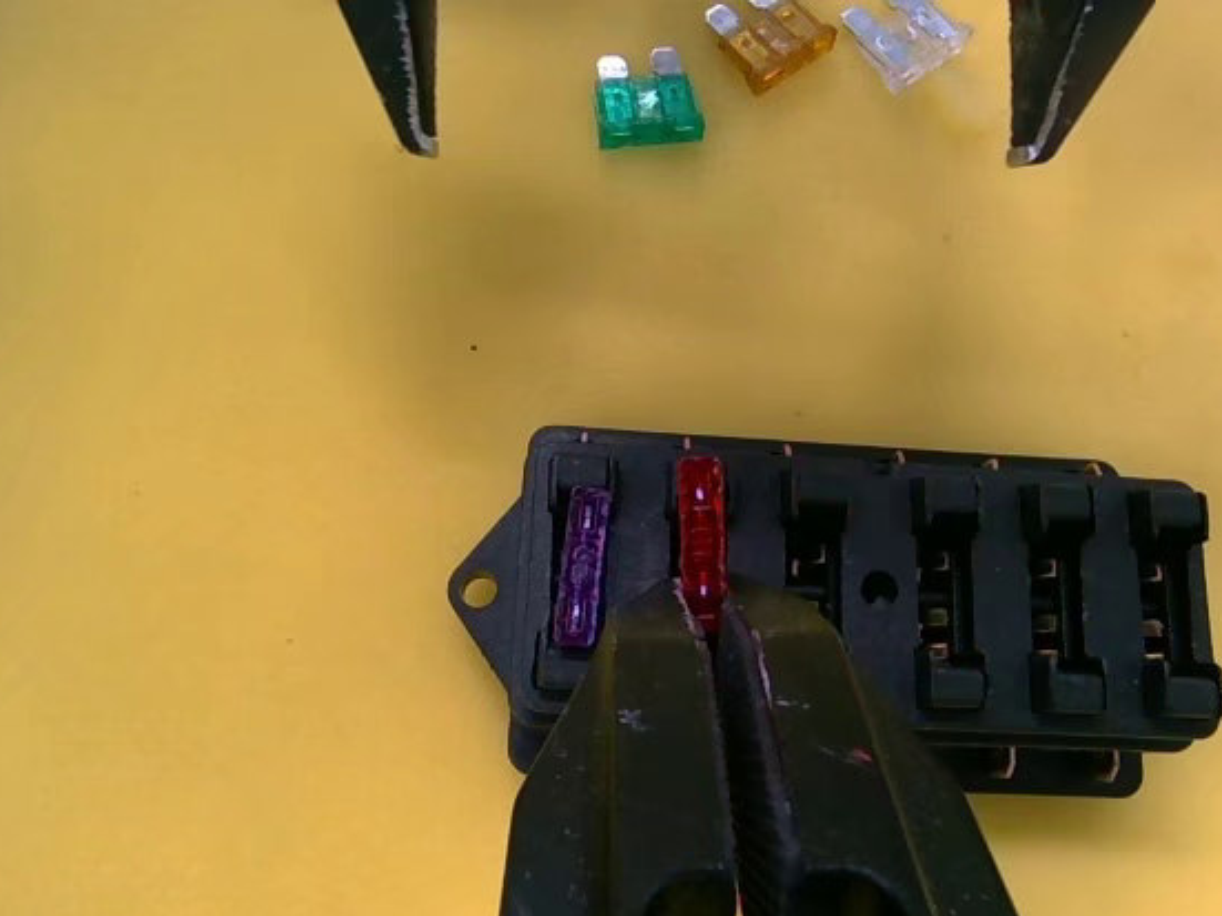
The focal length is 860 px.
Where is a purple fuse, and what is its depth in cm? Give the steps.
Location: (582, 566)
Edges: (572, 648), (593, 489)
Size in pixels = √((593 - 572)² + (648 - 489)²) = 160 px
Physical size ≈ 2.0 cm
Distance from the camera = focal length · physical size / size in pixels = 860 · 2.0 / 160 = 10.8 cm
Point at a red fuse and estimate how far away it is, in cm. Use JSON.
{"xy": [701, 528], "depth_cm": 10.4}
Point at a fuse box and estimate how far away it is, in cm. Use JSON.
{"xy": [866, 613], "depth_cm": 10.9}
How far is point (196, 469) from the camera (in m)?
0.127
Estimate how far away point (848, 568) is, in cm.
11.0
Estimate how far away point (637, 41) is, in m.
0.151
